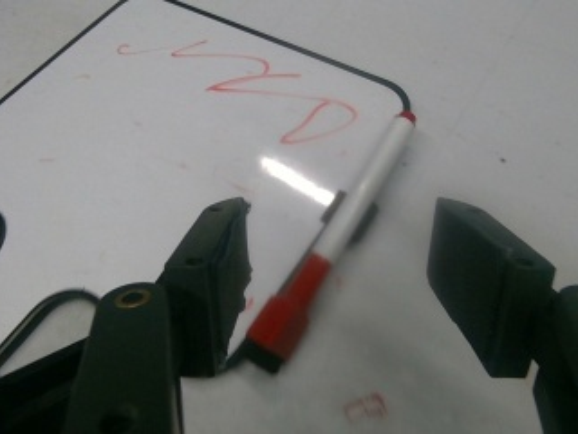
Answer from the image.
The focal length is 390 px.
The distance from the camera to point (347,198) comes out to 0.166 metres.
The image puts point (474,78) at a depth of 0.197 metres.
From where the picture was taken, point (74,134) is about 0.213 metres away.
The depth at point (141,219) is 0.182 metres.
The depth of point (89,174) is 0.199 metres.
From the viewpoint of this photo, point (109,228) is 0.182 metres away.
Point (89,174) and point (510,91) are 0.214 metres apart.
